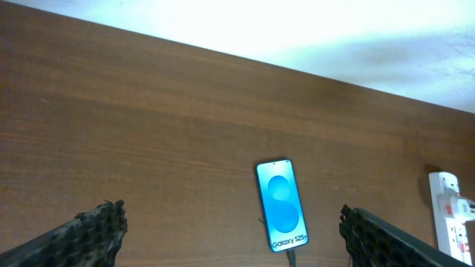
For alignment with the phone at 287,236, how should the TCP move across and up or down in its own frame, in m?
Right 0.089 m / down 0.284 m.

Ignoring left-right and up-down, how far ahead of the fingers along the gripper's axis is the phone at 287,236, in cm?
About 23.7 cm.

